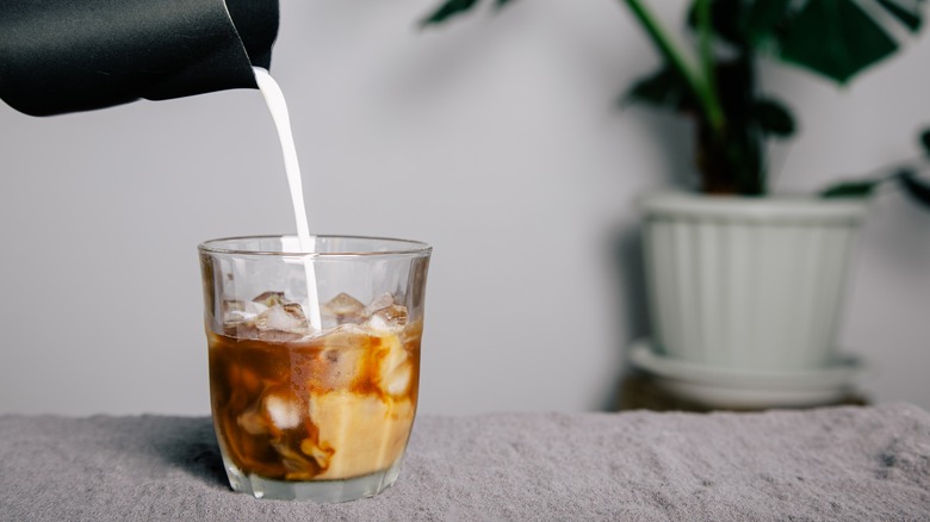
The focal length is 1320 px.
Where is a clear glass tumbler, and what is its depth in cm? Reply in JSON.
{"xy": [314, 360], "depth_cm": 45.7}
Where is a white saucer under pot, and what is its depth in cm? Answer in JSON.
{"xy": [749, 380], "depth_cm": 87.9}
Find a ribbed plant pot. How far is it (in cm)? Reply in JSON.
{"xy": [749, 277], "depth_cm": 87.5}
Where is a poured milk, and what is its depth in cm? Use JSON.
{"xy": [293, 184], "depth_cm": 50.1}
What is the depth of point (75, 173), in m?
0.936
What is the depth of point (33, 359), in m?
0.961
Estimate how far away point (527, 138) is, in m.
1.011
